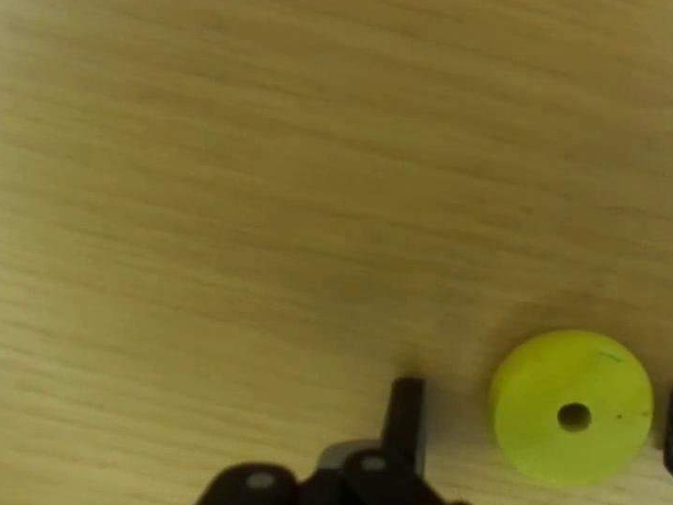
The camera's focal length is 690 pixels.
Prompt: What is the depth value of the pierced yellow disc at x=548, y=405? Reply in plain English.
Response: The pierced yellow disc at x=548, y=405 is at a depth of 154 mm.

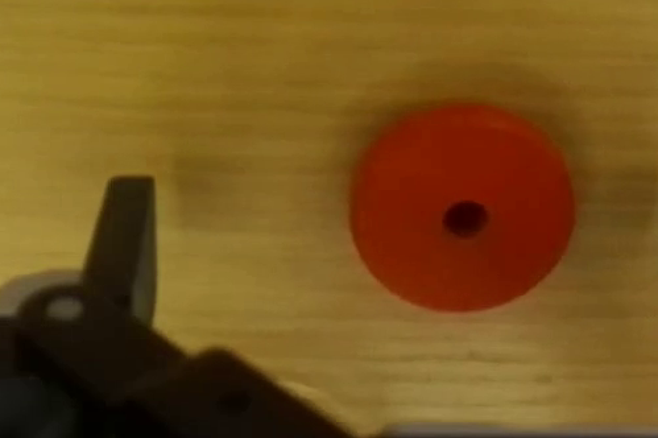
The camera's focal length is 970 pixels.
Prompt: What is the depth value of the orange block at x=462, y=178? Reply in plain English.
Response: The orange block at x=462, y=178 is at a depth of 159 mm.

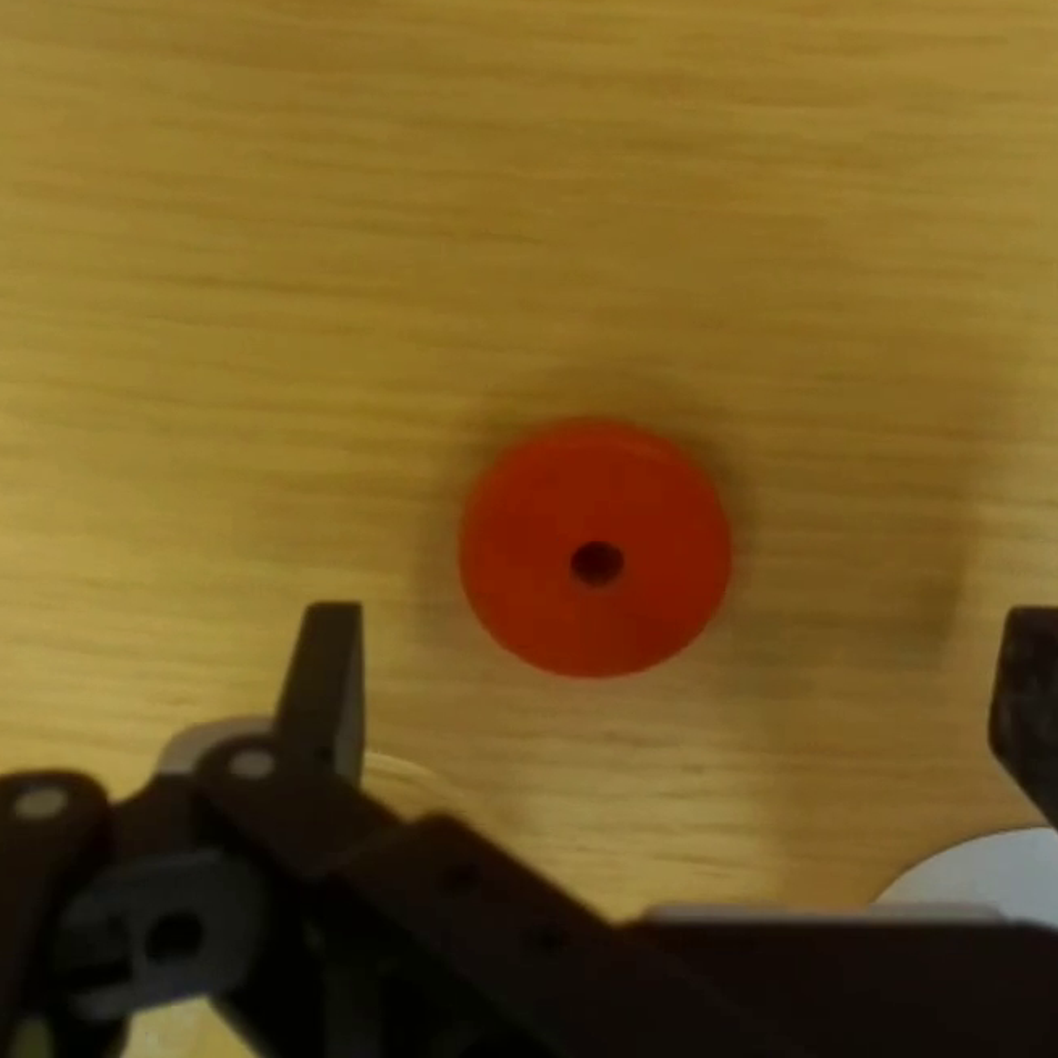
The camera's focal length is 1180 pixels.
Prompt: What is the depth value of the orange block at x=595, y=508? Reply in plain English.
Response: The orange block at x=595, y=508 is at a depth of 158 mm.

